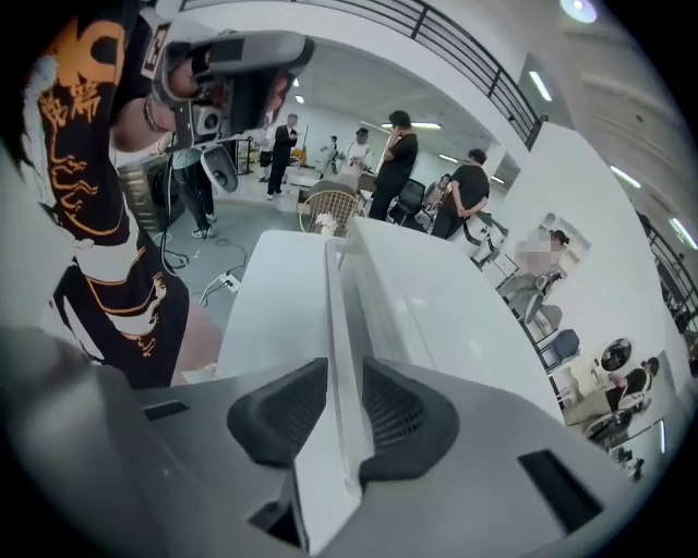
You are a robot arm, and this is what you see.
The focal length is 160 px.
Guess how far pixel (398,219) is from the lens.
=> About 2220 mm
How far from the camera would you say pixel (436,304) is?
=> About 173 mm
How far from the camera would you say pixel (268,257) is?
=> About 516 mm
What's the depth of pixel (267,364) in this frame?
=> About 301 mm
What depth does the camera see pixel (378,270) at?
=> About 185 mm
Tell me the distance from the viewpoint to pixel (436,274).
=> About 217 mm
Depth of pixel (450,308) from the viewer?
=> About 174 mm
